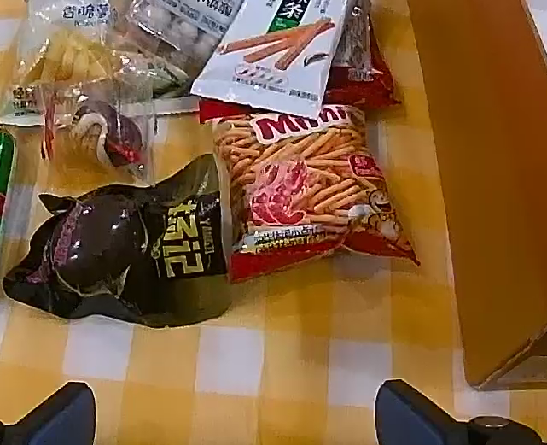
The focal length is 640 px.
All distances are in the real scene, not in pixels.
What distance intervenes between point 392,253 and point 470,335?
50 millimetres

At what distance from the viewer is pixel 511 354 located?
0.221 metres

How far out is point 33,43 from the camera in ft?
0.987

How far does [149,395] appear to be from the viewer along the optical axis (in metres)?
0.247

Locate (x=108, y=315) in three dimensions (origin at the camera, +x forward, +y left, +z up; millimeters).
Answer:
(259, 69, -39)

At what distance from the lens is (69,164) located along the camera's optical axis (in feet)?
0.951

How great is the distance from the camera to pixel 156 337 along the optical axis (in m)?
0.260

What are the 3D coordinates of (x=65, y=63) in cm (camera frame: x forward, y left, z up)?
(29.9, 10.3, 8.0)

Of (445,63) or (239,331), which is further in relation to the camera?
(445,63)

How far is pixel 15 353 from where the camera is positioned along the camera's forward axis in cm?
24.8

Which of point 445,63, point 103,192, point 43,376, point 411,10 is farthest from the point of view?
point 411,10

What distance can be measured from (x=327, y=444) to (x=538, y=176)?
13.3 centimetres

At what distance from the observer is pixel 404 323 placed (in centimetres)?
27.4

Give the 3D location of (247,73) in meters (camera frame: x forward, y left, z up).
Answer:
(0.303, 0.012, 0.072)

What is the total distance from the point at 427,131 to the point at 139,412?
0.670ft

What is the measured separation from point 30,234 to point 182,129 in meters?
0.092

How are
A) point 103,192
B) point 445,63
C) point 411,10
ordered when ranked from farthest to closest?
1. point 411,10
2. point 445,63
3. point 103,192

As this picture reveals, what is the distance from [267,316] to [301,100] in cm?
10.2

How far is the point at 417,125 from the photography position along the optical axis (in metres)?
0.332

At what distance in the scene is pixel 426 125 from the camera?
33.3 centimetres

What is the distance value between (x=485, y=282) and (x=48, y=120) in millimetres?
208

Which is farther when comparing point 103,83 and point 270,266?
point 103,83

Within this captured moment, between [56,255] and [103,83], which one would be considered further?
[103,83]
